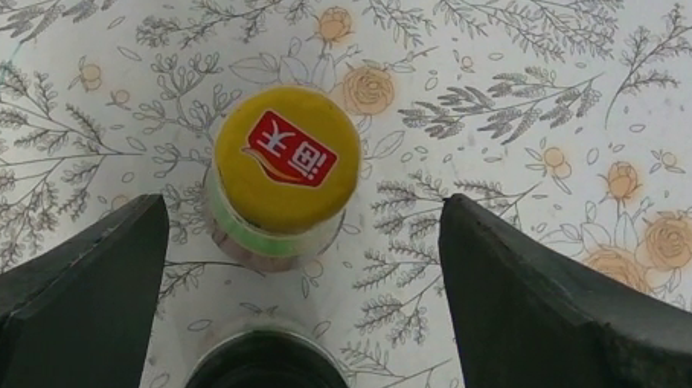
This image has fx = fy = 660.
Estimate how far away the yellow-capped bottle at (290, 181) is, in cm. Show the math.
True size ≈ 3.1 cm
Endpoints: (213, 156), (348, 201)
Size in the image = √((348 - 213)² + (201 - 156)²) = 142 px
Depth = focal length · true size / size in the image = 660 · 3.1 / 142 = 14.4 cm
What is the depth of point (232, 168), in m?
0.142
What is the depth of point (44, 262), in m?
0.102
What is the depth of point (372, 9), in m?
0.355
